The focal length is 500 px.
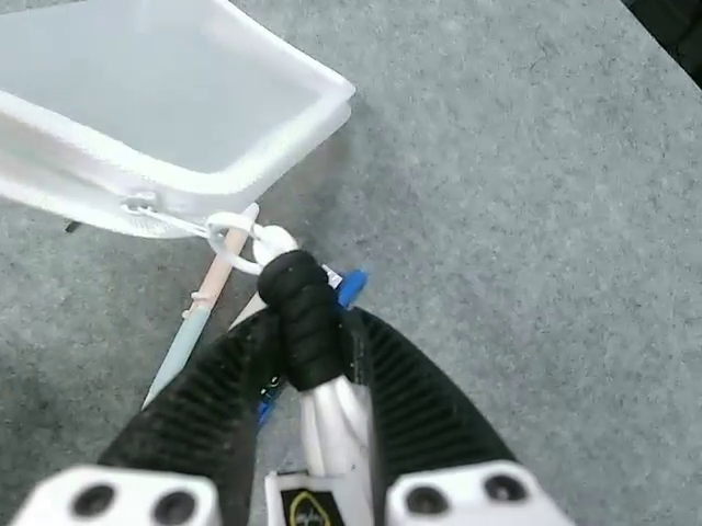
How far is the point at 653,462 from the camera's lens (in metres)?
0.347

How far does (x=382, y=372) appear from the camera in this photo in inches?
4.24

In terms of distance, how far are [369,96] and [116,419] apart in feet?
0.833

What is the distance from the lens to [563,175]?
13.95 inches

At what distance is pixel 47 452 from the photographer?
278mm

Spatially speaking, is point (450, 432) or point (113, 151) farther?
point (113, 151)

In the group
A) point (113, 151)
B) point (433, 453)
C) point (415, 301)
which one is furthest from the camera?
point (415, 301)

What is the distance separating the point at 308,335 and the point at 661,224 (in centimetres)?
34.1

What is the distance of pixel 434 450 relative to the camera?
0.280ft

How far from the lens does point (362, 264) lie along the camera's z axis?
1.057 feet

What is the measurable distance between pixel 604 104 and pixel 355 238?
0.213m

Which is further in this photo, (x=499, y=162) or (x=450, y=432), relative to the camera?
(x=499, y=162)

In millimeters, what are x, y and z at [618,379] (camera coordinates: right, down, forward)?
(189, 84, 347)

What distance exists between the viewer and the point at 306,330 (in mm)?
127

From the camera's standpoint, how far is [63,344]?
286 millimetres

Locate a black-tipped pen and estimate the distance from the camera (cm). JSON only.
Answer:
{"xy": [302, 312], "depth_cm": 12.8}

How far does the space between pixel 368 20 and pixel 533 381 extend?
0.885ft

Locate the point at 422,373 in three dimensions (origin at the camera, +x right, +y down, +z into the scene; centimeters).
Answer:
(1.6, 2.4, 10.6)
